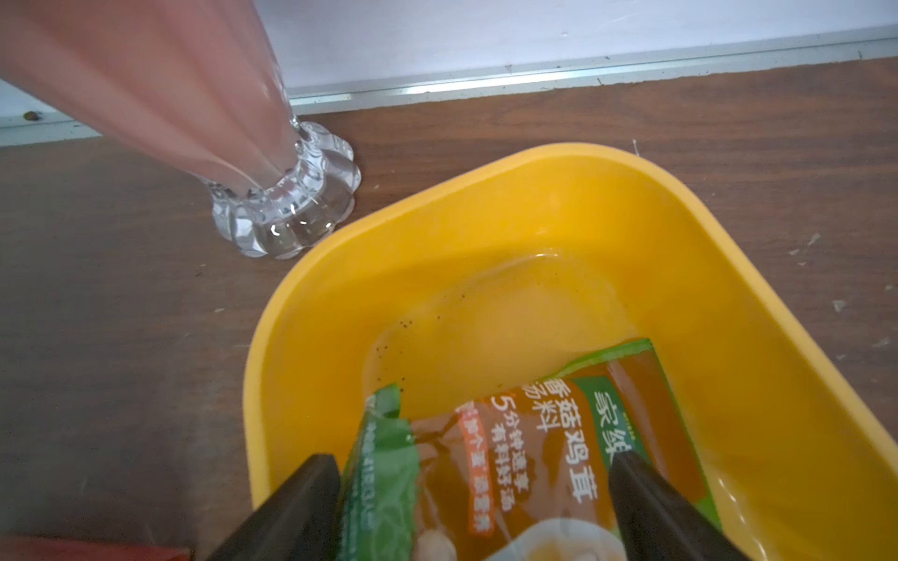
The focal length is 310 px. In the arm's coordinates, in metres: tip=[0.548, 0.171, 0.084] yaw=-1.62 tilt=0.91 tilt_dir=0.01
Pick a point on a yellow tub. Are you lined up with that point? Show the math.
Yellow tub: pixel (562, 252)
Going straight down, the gripper lands at: (471, 454)
Gap right in the picture ≈ 0.052 m
Gap up in the picture ≈ 0.095 m
Picture right, in the arm's axes = (cos(yaw), sin(yaw)) = (cos(-1.62), sin(-1.62)) = (-0.049, -0.999)
Picture up, in the arm's axes = (-sin(yaw), cos(yaw)) = (0.999, -0.049)
Move = gap right × picture right + gap up × picture up = 0.052 × (-0.049, -0.999) + 0.095 × (0.999, -0.049) = (0.092, -0.057) m
Goal = tip + move = (0.548, 0.171) + (0.092, -0.057) = (0.640, 0.114) m
Distance to move = √(0.092² + (-0.057)²) = 0.108 m
Lined up (within 0.02 m)? 0.108 ≥ 0.02, so no
